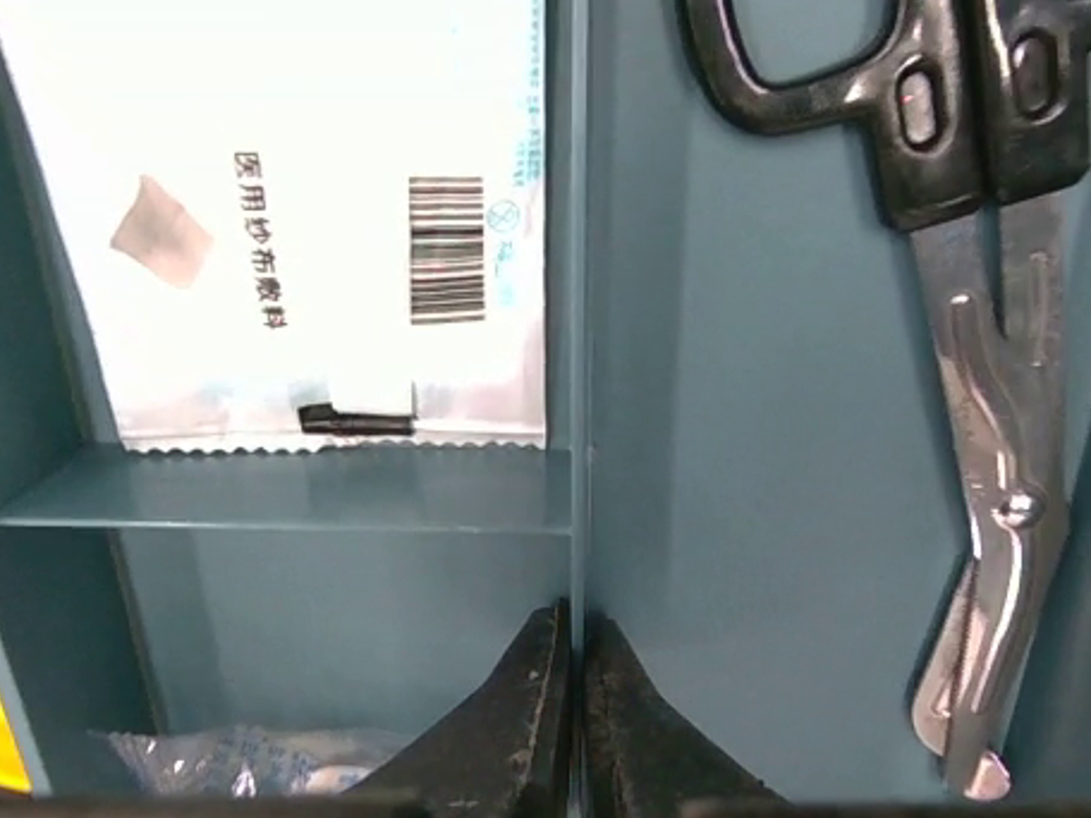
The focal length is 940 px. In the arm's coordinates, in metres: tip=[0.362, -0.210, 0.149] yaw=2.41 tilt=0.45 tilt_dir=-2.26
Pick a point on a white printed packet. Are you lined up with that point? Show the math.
White printed packet: at (285, 132)
Going straight down, the gripper lands at: (578, 642)
Error right in the picture ≈ -0.036 m
Error up in the picture ≈ 0.076 m
Picture right, in the arm's axes = (cos(yaw), sin(yaw)) = (cos(2.41), sin(2.41)) = (-0.744, 0.668)
Picture up, in the arm's axes = (-sin(yaw), cos(yaw)) = (-0.668, -0.744)
Move = error right × picture right + error up × picture up = -0.036 × (-0.744, 0.668) + 0.076 × (-0.668, -0.744) = (-0.024, -0.081) m
New position = tip + move = (0.362, -0.210) + (-0.024, -0.081) = (0.338, -0.291) m
Distance to move = √((-0.024)² + (-0.081)²) = 0.084 m
Lined up (within 0.02 m)? 0.084 ≥ 0.02, so no
